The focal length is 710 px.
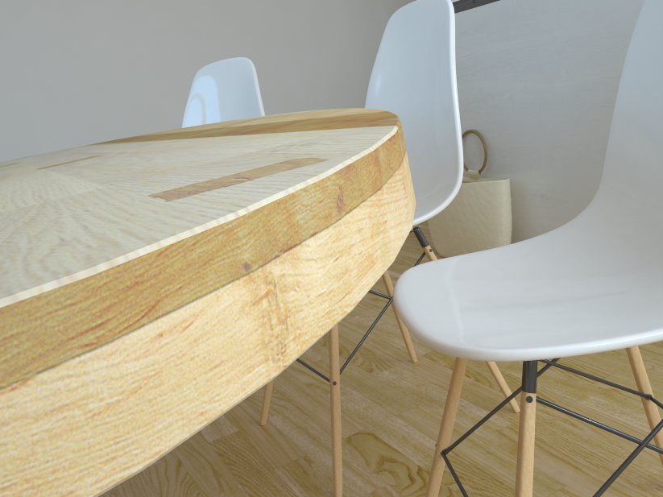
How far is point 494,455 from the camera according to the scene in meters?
1.41

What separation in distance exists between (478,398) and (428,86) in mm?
713

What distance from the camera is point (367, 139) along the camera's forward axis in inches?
17.4

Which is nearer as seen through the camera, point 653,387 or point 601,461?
point 601,461

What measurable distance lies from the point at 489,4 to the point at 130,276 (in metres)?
2.36

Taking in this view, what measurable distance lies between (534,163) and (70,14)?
3139mm

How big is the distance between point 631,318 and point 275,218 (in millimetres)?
600

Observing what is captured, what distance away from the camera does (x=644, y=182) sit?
1003mm

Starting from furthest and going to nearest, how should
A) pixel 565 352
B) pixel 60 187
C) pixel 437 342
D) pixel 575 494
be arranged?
1. pixel 575 494
2. pixel 437 342
3. pixel 565 352
4. pixel 60 187

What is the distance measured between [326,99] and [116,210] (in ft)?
15.8

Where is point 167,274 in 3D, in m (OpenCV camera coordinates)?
(-0.05, 0.01, 0.24)

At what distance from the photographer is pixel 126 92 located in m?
4.44

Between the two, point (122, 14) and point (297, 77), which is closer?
point (122, 14)

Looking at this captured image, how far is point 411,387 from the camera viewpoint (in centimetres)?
177

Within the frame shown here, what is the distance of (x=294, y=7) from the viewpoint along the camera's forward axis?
4.86m

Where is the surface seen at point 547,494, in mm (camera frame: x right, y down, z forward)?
(374, 426, 1262)

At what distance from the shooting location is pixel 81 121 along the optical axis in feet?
14.3

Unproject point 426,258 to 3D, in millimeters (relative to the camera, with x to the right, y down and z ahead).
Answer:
(381, 41, 2865)

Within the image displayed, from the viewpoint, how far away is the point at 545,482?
1.29 metres

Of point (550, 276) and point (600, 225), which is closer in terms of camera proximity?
point (550, 276)

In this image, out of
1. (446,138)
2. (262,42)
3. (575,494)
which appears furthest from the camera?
(262,42)

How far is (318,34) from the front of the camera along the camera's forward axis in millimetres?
4964

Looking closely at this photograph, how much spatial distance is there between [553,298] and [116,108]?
4.00m
